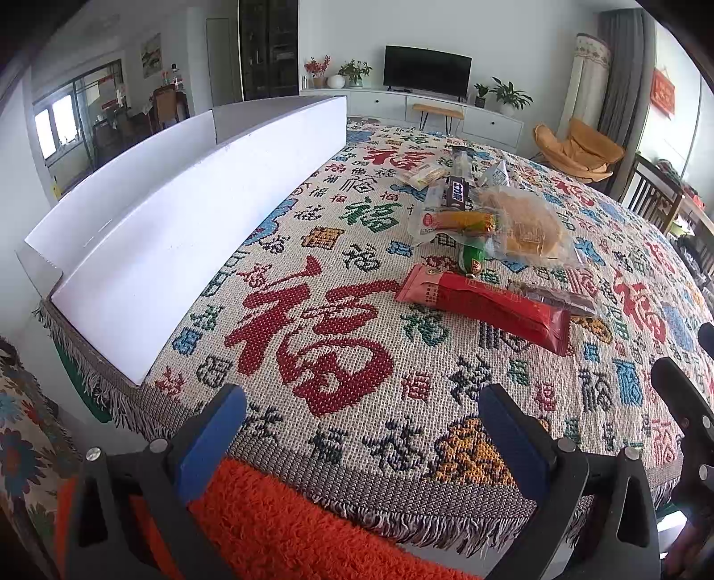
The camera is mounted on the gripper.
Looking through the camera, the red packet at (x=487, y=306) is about eighteen centimetres away.
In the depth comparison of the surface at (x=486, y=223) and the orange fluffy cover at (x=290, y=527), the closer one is the orange fluffy cover at (x=290, y=527).
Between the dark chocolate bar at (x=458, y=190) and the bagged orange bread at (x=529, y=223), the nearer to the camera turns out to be the bagged orange bread.
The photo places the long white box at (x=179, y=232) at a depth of sixteen centimetres.
